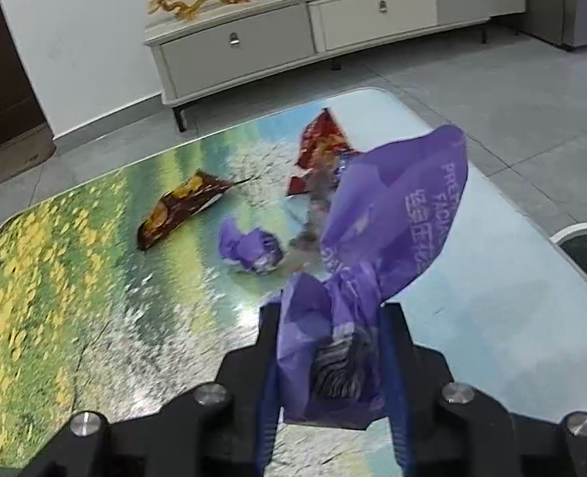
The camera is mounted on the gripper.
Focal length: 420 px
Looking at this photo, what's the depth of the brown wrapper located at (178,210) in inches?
15.5
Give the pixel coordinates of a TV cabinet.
(334,26)
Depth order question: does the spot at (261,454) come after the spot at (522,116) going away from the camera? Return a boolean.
false
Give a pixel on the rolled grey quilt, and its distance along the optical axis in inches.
can't see any rolled grey quilt
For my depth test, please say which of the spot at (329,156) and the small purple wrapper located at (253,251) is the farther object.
spot at (329,156)
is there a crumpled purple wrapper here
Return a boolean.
true
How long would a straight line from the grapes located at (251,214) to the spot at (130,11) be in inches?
not found
